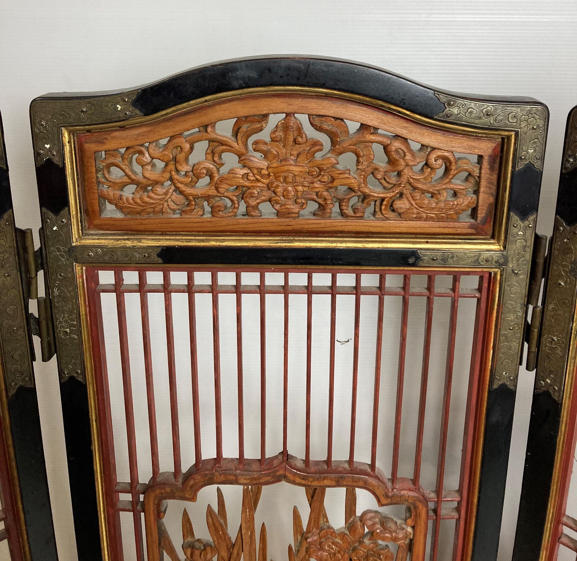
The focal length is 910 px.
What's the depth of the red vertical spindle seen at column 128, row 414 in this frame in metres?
approx. 0.785m

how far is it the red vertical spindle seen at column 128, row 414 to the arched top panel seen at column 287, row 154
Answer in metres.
approx. 0.265m

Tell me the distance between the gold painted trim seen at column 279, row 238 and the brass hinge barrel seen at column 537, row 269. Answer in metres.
approx. 0.206m

